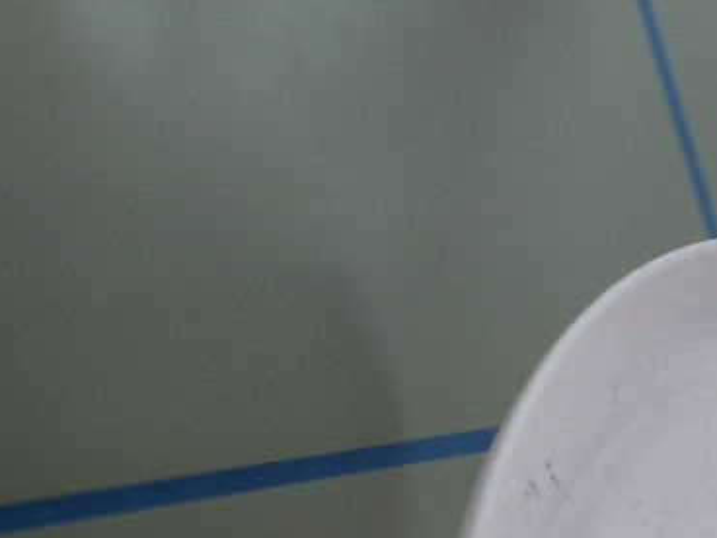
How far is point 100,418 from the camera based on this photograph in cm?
34.2

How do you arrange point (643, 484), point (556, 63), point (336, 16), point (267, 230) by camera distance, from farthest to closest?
point (556, 63), point (336, 16), point (267, 230), point (643, 484)

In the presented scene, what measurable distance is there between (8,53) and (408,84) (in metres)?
0.184

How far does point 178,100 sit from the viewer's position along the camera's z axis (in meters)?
0.394

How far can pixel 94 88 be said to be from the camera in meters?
0.380

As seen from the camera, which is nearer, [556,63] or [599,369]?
[599,369]

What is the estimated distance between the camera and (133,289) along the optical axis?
0.361m

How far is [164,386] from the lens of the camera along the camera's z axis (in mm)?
354

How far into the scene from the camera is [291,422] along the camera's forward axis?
0.370m

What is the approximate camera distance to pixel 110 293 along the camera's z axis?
1.172ft

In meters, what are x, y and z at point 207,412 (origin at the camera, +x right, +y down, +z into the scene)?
(-0.059, 0.056, 0.358)

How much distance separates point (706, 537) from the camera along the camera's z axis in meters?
0.218

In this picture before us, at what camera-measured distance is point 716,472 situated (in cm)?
22.4

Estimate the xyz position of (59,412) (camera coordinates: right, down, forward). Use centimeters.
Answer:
(-11.0, 5.3, 33.6)

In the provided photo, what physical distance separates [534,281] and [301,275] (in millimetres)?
121

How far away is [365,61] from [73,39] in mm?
137

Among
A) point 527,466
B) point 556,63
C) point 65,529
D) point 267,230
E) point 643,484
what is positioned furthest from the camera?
point 556,63

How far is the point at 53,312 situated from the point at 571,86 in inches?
11.70

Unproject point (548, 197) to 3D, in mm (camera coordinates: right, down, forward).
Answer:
(97, -36, 461)

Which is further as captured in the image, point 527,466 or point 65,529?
point 65,529

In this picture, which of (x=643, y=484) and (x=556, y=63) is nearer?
(x=643, y=484)

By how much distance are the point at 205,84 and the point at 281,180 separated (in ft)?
0.178

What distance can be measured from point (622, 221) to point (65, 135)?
11.08 inches
